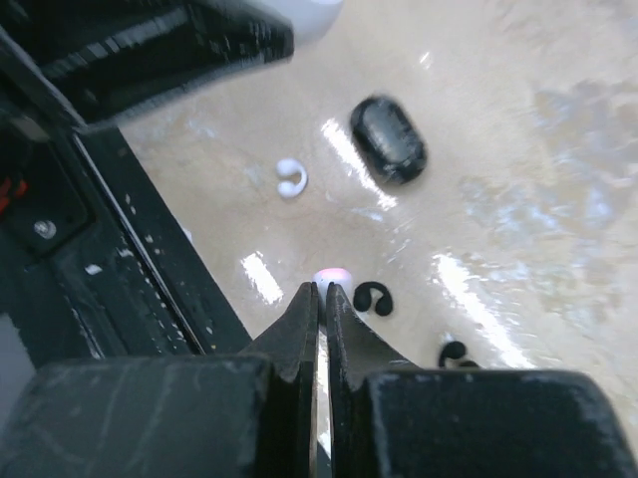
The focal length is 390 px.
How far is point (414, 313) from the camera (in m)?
0.26
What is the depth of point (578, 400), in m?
0.03
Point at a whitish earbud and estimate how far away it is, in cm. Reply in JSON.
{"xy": [289, 166], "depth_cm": 28.8}
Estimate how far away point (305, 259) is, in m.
0.28
